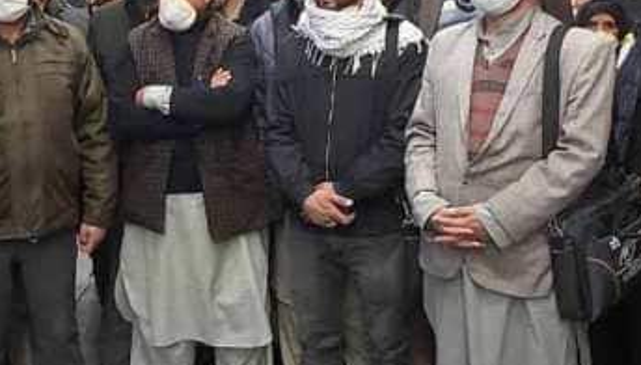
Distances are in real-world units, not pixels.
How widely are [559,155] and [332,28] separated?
840 mm

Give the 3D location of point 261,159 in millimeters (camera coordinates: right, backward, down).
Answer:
(-216, -3411, -85)

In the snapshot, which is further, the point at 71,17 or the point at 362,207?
the point at 71,17

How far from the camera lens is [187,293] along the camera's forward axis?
346cm

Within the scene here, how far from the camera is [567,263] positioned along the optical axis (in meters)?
2.80

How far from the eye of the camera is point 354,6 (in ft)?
10.4

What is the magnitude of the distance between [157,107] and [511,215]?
130 cm

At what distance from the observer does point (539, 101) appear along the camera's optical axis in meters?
2.83

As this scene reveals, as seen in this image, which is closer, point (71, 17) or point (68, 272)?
point (68, 272)

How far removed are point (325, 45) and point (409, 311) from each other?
97 centimetres

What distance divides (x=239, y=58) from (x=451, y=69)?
823mm

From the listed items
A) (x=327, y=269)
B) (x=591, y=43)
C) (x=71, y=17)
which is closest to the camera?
(x=591, y=43)

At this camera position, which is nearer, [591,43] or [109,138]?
[591,43]

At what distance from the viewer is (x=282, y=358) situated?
4068mm

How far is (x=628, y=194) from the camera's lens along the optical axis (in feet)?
9.94

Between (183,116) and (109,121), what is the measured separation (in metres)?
0.33

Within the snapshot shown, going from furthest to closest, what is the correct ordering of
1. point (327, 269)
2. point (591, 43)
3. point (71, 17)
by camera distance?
point (71, 17) → point (327, 269) → point (591, 43)

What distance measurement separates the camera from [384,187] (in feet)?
10.2

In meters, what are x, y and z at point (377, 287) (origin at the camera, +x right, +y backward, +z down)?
(0.19, -3.23, 0.36)

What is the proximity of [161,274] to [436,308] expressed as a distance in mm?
1038

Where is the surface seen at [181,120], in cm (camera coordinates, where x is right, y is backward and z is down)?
(-49, -328, -22)

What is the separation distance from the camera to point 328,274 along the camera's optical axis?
3.34m

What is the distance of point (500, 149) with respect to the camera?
9.39 ft
